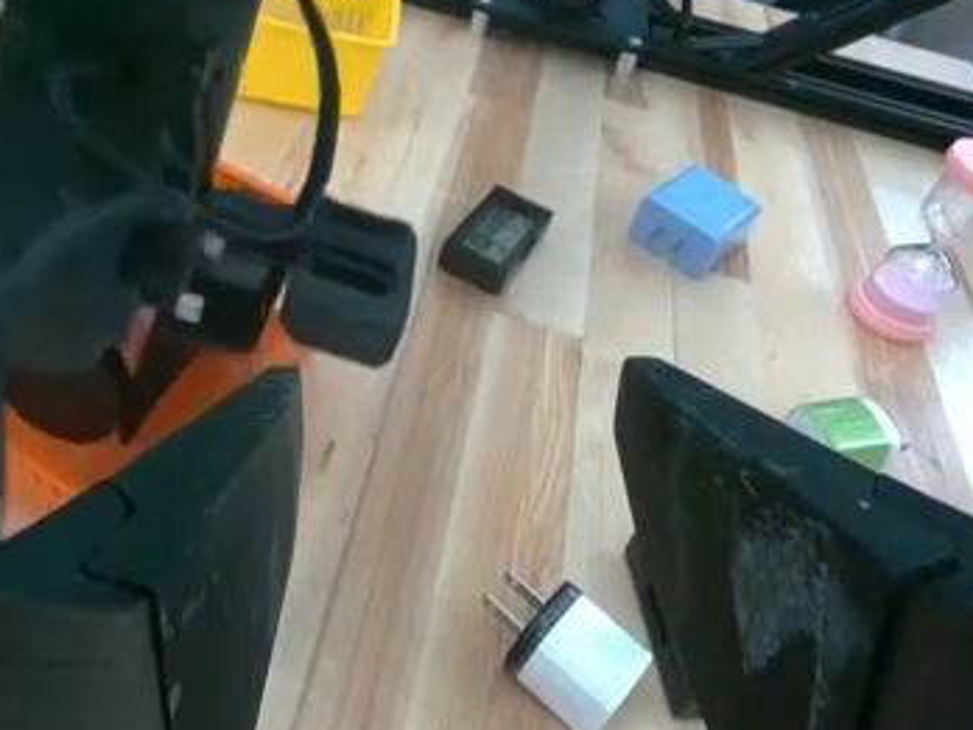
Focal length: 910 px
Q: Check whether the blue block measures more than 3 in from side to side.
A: No.
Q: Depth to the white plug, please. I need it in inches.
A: Around 10.6 in.
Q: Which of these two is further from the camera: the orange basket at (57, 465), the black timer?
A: The black timer.
